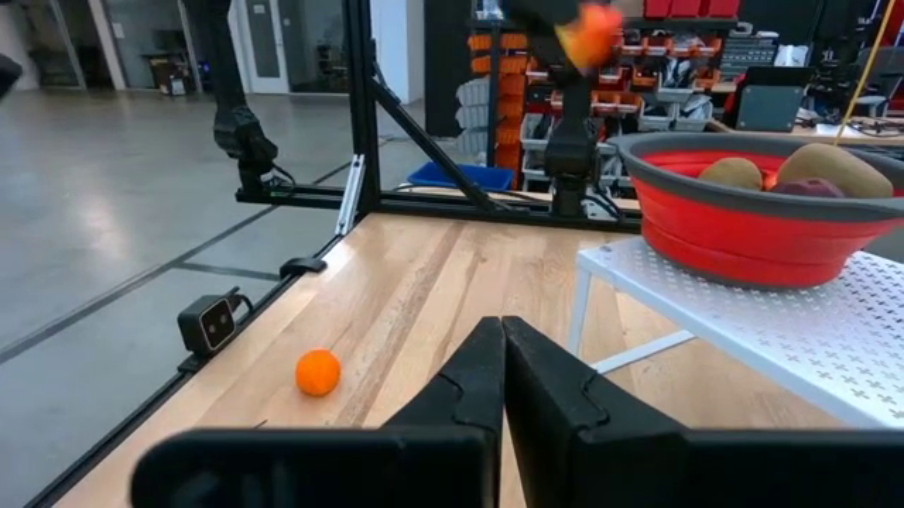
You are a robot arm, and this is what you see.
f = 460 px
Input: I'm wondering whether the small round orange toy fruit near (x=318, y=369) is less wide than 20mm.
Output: No.
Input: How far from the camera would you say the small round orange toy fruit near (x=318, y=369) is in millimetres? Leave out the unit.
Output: 415
